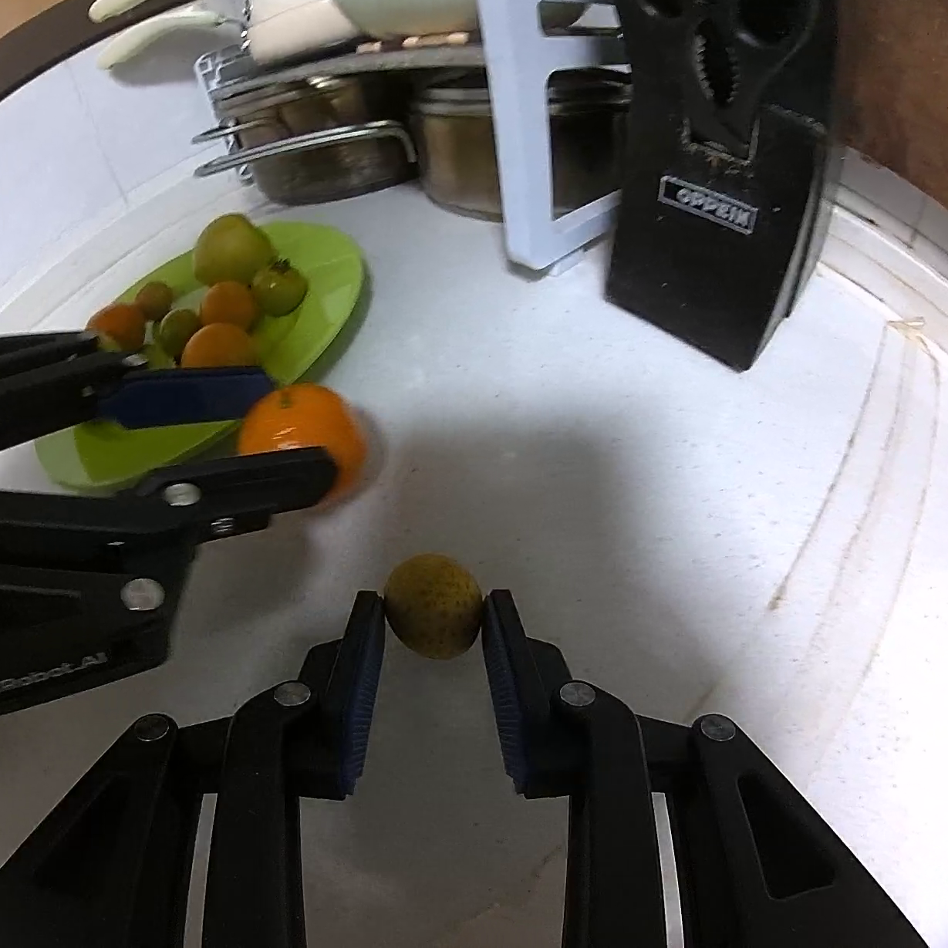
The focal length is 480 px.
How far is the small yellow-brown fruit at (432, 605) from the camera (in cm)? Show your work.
Actual span ≈ 2.5 cm
Opposite edges: (410, 650), (455, 560)
Span in the image = √((455 − 410)² + (650 − 560)²) = 101 px
Depth = focal length × actual span ÷ span in the image = 480 × 2.5 ÷ 101 = 11.9 cm
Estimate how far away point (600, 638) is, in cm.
13.0
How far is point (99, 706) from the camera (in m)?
0.13
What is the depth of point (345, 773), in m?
0.07
